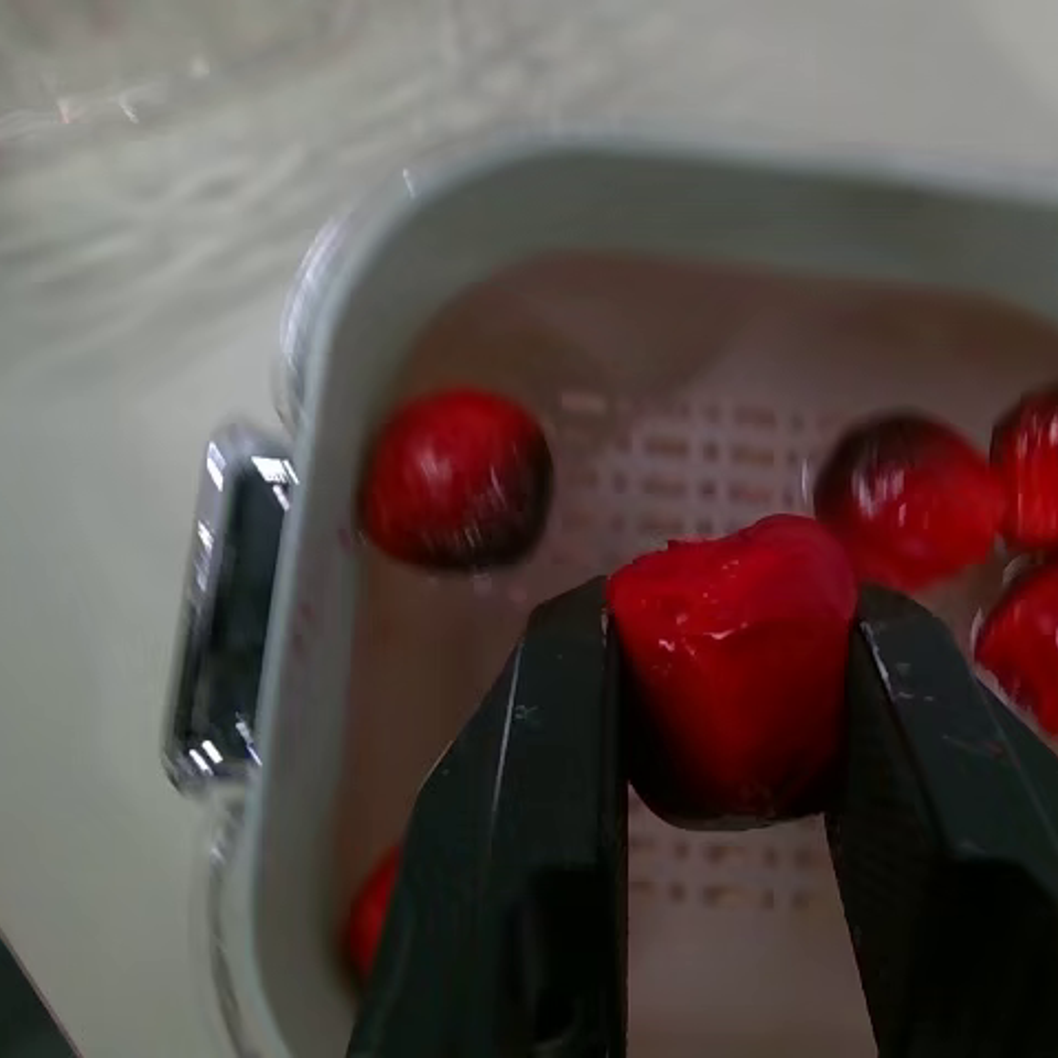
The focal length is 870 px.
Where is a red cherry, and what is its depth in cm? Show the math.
Location: (909, 497)
Edge pixels: (868, 421), (946, 577)
Apparent span = √((946 - 868)² + (577 - 421)²) = 174 px
Actual span ≈ 2.7 cm
Distance from the camera = focal length × actual span / apparent span = 870 × 2.7 / 174 = 13.5 cm
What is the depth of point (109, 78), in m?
0.193
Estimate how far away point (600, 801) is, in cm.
6.0
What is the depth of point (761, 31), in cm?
19.9
